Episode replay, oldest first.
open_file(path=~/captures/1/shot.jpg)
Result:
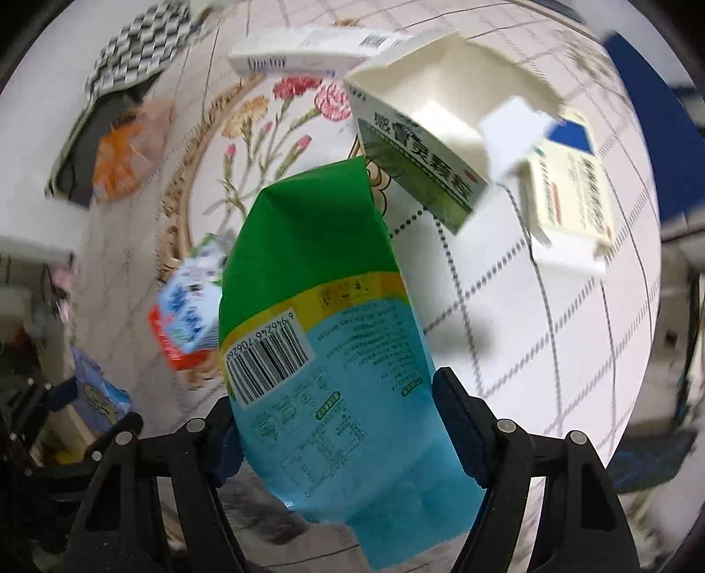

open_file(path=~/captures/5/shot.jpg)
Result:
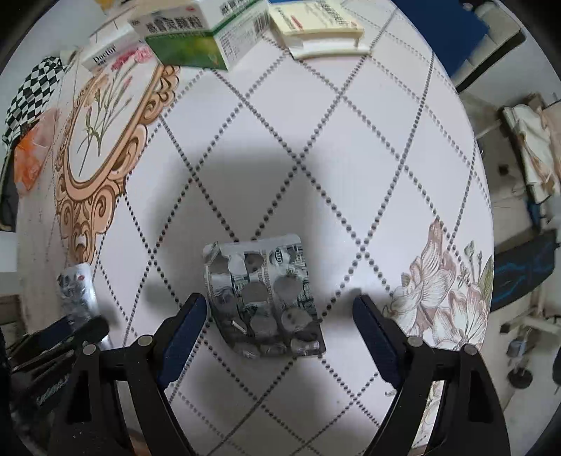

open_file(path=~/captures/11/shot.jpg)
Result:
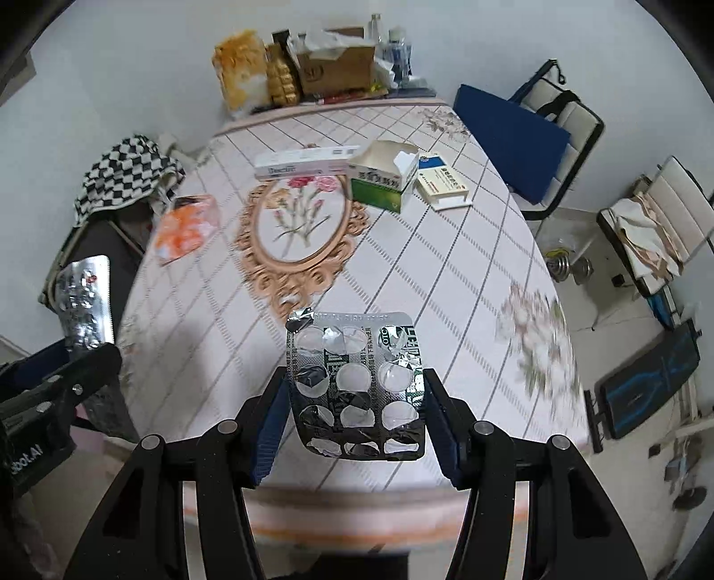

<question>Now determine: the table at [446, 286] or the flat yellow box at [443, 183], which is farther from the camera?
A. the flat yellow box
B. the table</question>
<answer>A. the flat yellow box</answer>
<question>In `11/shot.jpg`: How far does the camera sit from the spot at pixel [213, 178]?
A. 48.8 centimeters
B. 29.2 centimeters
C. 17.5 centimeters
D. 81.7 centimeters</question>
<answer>A. 48.8 centimeters</answer>
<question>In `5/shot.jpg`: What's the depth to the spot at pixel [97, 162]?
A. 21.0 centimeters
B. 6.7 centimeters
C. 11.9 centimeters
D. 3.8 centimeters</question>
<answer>A. 21.0 centimeters</answer>
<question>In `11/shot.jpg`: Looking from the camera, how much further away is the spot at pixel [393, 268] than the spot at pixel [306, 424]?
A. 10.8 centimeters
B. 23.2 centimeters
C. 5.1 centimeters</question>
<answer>B. 23.2 centimeters</answer>
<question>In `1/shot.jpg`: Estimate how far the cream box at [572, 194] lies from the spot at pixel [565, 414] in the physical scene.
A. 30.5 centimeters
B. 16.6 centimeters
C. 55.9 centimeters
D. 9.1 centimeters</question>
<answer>B. 16.6 centimeters</answer>
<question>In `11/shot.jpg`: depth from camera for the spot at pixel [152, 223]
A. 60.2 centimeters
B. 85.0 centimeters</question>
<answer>B. 85.0 centimeters</answer>
